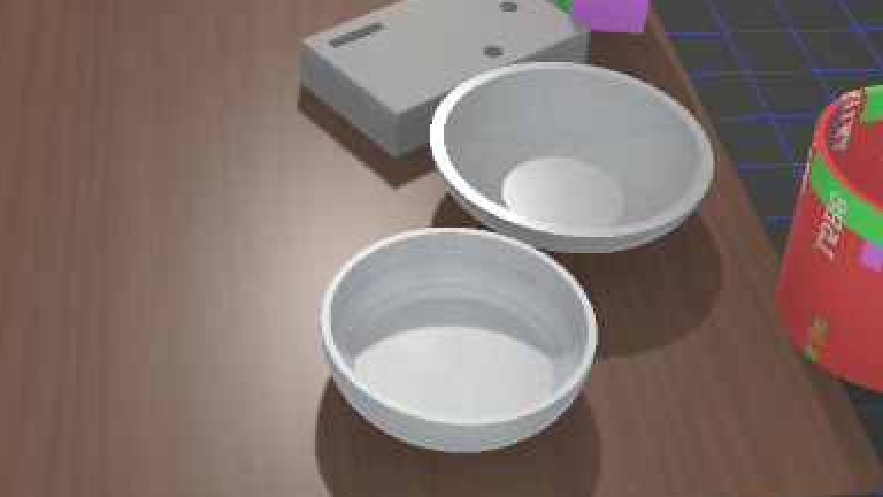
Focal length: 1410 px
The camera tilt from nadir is 48°.
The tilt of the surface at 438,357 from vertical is 90°.
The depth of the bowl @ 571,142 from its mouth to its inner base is 0.020 metres.
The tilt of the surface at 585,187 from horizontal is 0°.
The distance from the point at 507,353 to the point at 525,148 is 0.088 metres.
